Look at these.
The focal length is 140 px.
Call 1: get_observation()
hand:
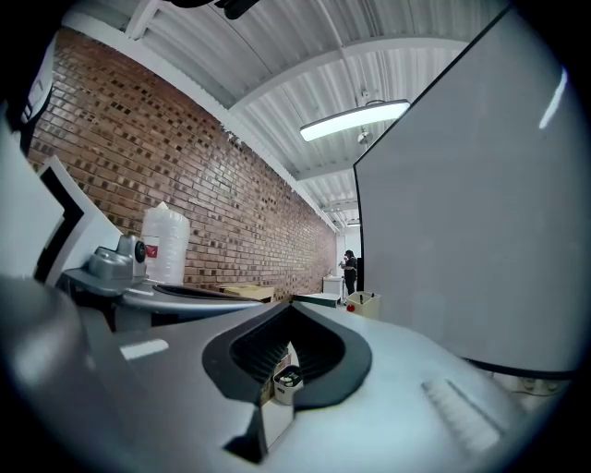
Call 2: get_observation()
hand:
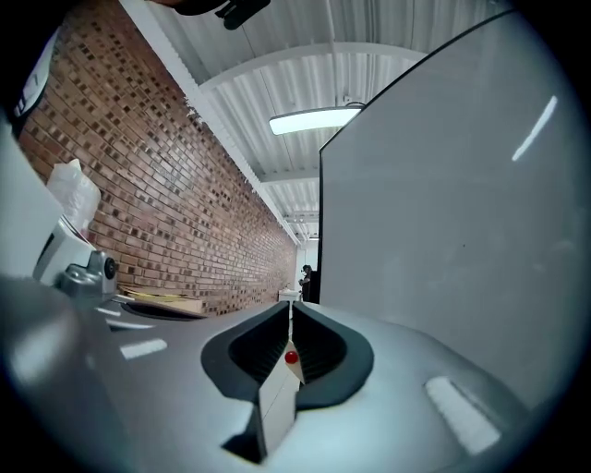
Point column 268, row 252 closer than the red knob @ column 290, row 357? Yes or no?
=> no
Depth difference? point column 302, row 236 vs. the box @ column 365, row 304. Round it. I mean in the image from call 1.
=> 2.3 m
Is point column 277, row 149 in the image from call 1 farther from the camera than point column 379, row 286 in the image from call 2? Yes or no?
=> yes
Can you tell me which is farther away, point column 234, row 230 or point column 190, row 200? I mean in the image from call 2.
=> point column 234, row 230
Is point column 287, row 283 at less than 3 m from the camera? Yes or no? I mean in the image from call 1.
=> yes
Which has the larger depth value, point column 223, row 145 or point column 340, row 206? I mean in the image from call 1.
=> point column 340, row 206
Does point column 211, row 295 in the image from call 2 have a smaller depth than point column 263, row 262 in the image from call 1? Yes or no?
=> yes
